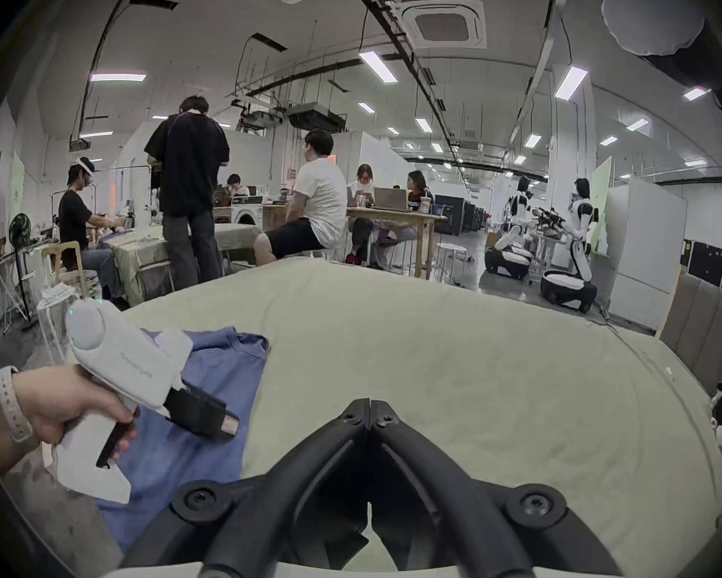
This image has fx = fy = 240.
The estimated depth of pixel (540,476) from the camera is 0.2 metres.
The distance separating pixel (358,97) and pixel (314,324) is roughly 8.5 metres.
The range from the camera to pixel (442,186) is 7.3 metres.
From the viewpoint of this photo, pixel (358,97) is 6.3 metres away.
In the comparison between pixel (475,332) and pixel (503,281), the closer to the camera is pixel (475,332).
Weighing pixel (314,324) against pixel (255,119) for camera distance, the nearer is pixel (314,324).
